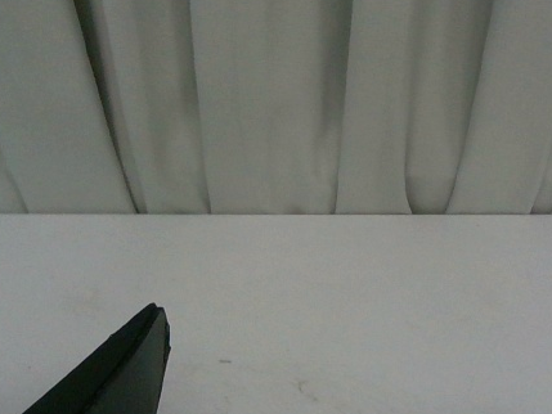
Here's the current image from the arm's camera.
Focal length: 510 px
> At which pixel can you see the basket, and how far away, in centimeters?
no basket in view
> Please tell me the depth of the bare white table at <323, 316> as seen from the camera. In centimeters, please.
approx. 46.6 centimetres
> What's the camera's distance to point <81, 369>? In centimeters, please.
approx. 8.3 centimetres
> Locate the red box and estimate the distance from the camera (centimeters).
no red box in view
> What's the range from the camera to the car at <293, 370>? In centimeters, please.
not in frame
